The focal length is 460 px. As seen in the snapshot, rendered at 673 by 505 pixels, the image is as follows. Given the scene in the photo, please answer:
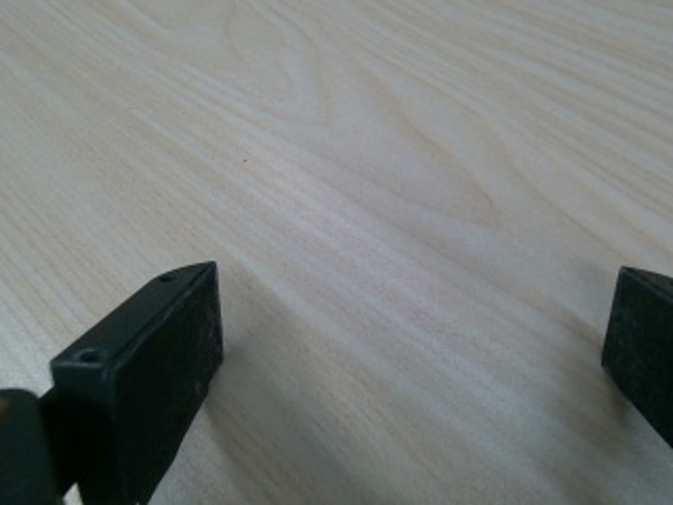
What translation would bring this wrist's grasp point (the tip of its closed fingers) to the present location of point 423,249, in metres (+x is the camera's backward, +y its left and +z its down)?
(-0.002, -0.005, -0.007)

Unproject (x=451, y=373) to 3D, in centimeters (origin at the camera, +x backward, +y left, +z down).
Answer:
(-9.8, -2.5, 2.6)

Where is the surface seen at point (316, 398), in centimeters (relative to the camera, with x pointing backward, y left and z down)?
(-9.8, 0.4, 3.1)

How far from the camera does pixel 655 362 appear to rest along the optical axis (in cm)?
7.2

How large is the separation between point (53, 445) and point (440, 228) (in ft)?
0.29

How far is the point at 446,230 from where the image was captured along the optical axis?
0.379 ft

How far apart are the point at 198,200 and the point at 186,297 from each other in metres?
0.06

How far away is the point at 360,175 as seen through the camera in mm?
125

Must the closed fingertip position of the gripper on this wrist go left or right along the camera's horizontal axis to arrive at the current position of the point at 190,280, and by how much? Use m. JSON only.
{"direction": "left", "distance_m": 0.041}

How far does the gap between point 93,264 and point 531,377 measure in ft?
0.35

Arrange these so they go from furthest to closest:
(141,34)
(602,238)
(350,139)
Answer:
1. (141,34)
2. (350,139)
3. (602,238)

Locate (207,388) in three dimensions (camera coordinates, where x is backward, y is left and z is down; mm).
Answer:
(-88, 24, 26)

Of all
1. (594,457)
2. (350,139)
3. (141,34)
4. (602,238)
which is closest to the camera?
(594,457)

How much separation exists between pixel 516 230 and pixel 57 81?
14.6 cm

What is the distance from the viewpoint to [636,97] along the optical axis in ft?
0.44

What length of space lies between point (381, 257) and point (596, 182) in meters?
0.06

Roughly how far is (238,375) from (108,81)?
10.6 centimetres

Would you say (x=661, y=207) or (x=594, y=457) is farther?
(x=661, y=207)

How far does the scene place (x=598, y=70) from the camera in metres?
0.14

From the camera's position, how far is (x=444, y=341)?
4.00 inches

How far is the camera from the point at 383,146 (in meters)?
0.13

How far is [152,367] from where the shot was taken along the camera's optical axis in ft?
0.21

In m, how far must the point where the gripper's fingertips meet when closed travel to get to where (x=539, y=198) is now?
0.04

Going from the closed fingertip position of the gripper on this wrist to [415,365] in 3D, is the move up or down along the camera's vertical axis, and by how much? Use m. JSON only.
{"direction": "down", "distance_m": 0.018}

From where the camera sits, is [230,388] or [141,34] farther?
[141,34]

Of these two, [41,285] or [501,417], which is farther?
[41,285]

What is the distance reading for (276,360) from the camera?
0.336 ft
